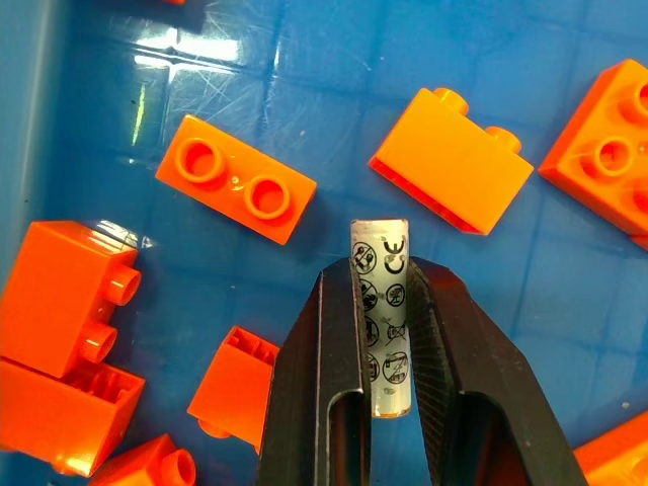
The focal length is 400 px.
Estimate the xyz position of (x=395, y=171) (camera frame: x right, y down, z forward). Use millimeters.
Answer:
(19, -18, 99)

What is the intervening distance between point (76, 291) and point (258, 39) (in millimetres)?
78

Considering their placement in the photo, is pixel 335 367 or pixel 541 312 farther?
pixel 541 312

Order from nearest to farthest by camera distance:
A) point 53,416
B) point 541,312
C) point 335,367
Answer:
point 335,367 < point 53,416 < point 541,312

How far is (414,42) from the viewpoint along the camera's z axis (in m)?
0.108

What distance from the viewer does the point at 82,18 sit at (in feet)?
0.330

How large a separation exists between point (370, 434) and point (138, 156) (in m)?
0.088

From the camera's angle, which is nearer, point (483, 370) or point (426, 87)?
point (483, 370)

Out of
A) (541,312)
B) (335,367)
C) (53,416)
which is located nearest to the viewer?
(335,367)

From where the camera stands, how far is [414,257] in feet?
0.332

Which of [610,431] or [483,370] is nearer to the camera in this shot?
[483,370]

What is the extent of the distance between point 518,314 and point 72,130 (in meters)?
0.131

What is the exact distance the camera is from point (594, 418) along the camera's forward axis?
119 millimetres

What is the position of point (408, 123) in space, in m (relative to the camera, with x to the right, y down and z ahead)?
(0.022, -0.029, 0.098)

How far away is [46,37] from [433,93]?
100 mm

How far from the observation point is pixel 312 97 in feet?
0.351

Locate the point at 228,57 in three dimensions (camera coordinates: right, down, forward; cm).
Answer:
(-2.4, -4.9, 10.6)

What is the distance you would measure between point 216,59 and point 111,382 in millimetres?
89

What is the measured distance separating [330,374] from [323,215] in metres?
0.055

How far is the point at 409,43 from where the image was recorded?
108 millimetres

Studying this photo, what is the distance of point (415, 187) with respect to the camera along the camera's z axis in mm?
100

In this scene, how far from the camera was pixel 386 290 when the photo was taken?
0.097m

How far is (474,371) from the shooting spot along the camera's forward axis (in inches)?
2.41
